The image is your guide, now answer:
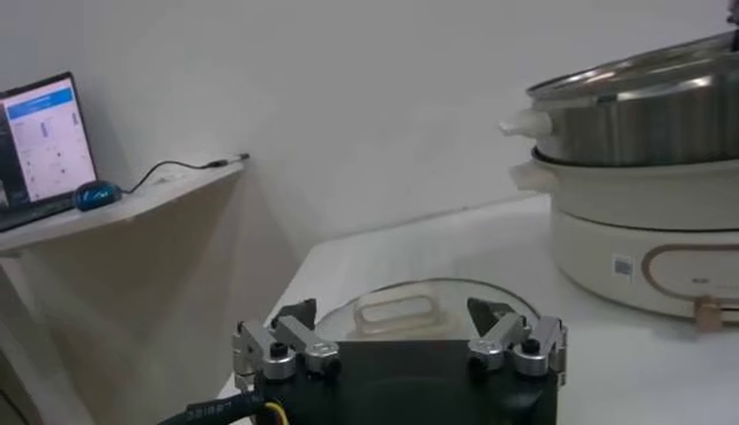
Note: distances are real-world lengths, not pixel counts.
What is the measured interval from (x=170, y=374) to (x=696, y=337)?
42.66 inches

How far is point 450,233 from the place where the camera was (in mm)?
665

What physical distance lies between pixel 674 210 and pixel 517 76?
0.46 metres

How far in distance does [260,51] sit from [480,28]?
1.350ft

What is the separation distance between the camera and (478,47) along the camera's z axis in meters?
0.68

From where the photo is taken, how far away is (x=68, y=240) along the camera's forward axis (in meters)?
0.90

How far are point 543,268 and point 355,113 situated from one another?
17.59 inches

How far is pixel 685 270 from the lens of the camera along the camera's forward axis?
310 millimetres

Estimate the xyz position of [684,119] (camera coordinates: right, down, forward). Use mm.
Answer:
(227, -70, 273)

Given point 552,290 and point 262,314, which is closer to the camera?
point 552,290

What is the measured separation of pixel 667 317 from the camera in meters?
0.34

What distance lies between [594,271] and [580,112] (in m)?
0.16

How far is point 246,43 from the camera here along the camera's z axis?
0.72 metres

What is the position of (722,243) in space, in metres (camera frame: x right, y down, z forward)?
(0.269, 0.021, 0.289)

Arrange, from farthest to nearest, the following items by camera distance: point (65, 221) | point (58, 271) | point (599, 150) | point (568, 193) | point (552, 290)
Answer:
1. point (58, 271)
2. point (65, 221)
3. point (552, 290)
4. point (568, 193)
5. point (599, 150)

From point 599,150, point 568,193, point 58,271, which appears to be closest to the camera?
point 599,150

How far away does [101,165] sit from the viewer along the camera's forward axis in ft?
2.73

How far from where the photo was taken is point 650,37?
0.64 meters

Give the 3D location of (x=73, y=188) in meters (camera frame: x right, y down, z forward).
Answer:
(-0.621, -0.056, 0.778)

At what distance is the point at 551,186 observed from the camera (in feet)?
1.29

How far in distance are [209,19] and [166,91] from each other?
6.73 inches

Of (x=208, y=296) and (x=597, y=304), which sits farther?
(x=208, y=296)

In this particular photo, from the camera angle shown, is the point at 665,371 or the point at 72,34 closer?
the point at 665,371
